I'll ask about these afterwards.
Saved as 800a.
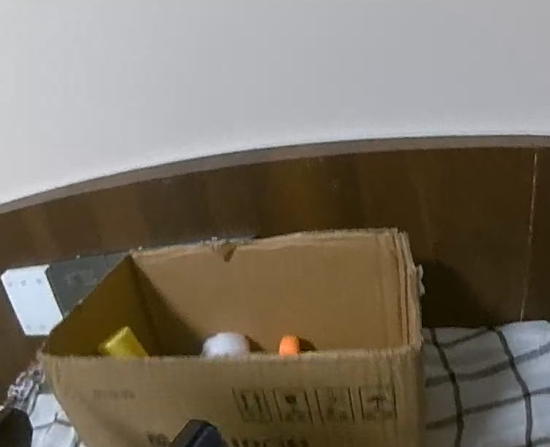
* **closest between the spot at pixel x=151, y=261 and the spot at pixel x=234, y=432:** The spot at pixel x=234, y=432
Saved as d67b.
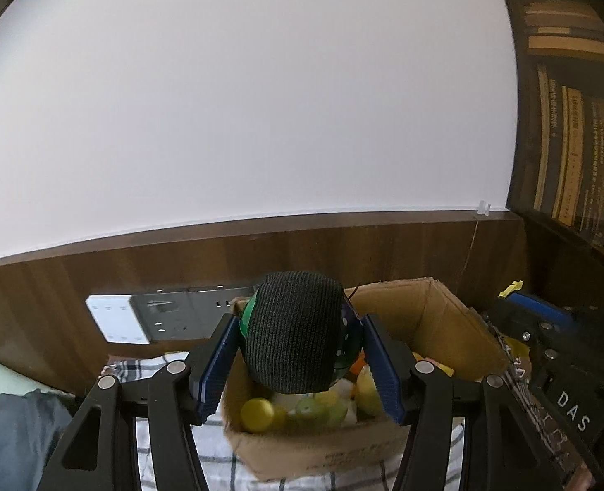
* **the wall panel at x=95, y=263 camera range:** 255 millimeters
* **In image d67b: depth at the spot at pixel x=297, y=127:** 270 millimeters
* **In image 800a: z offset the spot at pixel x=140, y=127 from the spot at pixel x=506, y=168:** 102 millimeters
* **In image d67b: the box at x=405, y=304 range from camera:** 279 millimeters
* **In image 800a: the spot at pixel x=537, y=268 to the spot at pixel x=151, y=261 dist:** 342 millimeters
